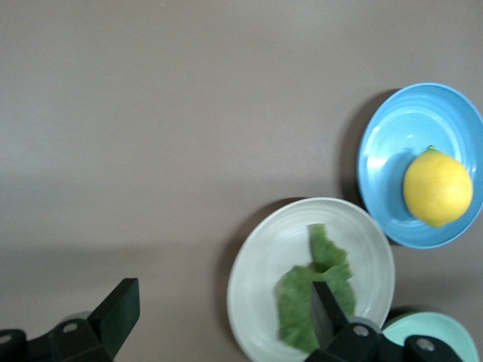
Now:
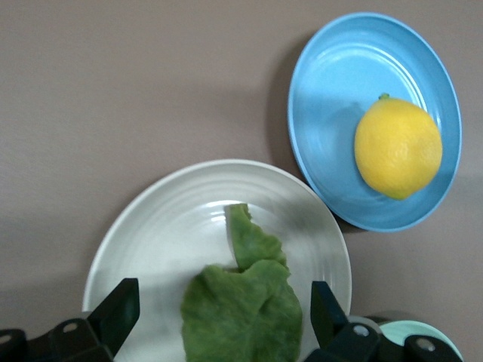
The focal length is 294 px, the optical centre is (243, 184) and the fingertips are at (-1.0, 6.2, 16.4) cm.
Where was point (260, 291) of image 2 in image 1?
[331, 285]
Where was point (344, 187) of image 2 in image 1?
[394, 213]
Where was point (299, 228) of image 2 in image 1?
[360, 243]
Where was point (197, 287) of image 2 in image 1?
[289, 280]
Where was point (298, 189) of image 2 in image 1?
[360, 216]
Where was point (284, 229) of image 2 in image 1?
[349, 243]
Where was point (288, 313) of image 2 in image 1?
[347, 300]
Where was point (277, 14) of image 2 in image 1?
[353, 81]
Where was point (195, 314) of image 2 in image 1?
[288, 298]
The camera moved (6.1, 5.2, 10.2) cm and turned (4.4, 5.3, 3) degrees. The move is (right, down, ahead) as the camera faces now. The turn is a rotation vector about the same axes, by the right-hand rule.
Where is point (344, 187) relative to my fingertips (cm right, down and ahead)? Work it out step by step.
Same point in image 1: (394, 213)
Lens distortion: small
With the camera's turn undone = (394, 213) rotated by (-4.4, -5.3, -3) degrees = (364, 227)
Disparity in y = 227 - 187 = 40 px
Pixels from centre = 227 - 184 = 43 px
Depth = (focal length * move down - pixels from centre * move ahead) / disparity = (294 * 5.2 - 43 * 10.2) / 40 = (1528.8 - 438.6) / 40 = 1090.2 / 40 = 27.3 cm
Right of the camera = (x - centre x) * depth / focal length = (344 - 243) * 27.3 / 294 = 9.4 cm
Down from the camera = (y - centre y) * depth / focal length = (187 - 184) * 27.3 / 294 = 0.3 cm
From the fingertips = (right, down, depth) - fingertips = (9.4, 0.3, 27.3) - (-1.0, 6.2, 16.4) = (10.4, -5.9, 10.9) cm
Between the fingers? no
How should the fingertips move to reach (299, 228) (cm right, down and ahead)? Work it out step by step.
Same point in image 1: (360, 243)
Lens distortion: small
With the camera's turn undone = (360, 243) rotated by (-4.4, -5.3, -3) degrees = (335, 259)
Disparity in x = 335 - 299 = 36 px
Pixels from centre = 335 - 243 = 92 px
Depth = (focal length * move right - pixels from centre * move ahead) / disparity = (294 * 6.1 - 92 * 10.2) / 36 = (1793.4 - 938.4) / 36 = 855 / 36 = 23.8 cm
Right of the camera = (x - centre x) * depth / focal length = (299 - 243) * 23.8 / 294 = 4.5 cm
Down from the camera = (y - centre y) * depth / focal length = (228 - 184) * 23.8 / 294 = 3.6 cm
From the fingertips = (right, down, depth) - fingertips = (4.5, 3.6, 23.8) - (-1.0, 6.2, 16.4) = (5.5, -2.6, 7.4) cm
Between the fingers? no
